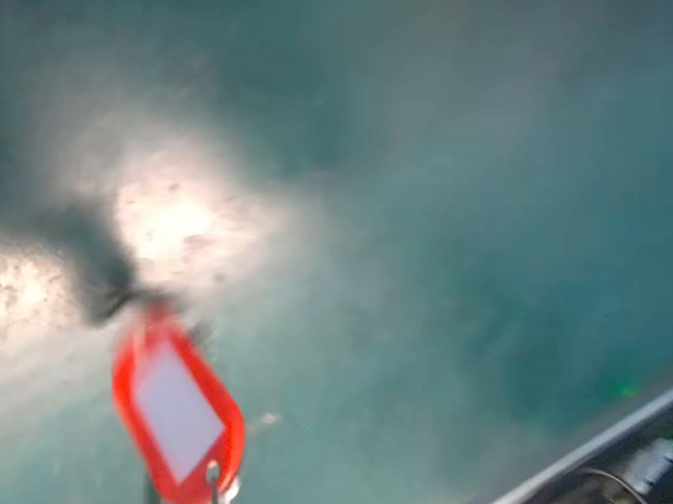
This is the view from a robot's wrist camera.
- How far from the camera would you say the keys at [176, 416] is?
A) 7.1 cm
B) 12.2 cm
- B)
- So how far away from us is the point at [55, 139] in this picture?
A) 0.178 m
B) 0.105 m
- B)
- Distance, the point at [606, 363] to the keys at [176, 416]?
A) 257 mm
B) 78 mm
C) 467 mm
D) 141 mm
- A)
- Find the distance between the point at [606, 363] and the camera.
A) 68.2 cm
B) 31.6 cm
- B)
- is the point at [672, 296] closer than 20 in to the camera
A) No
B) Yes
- B)
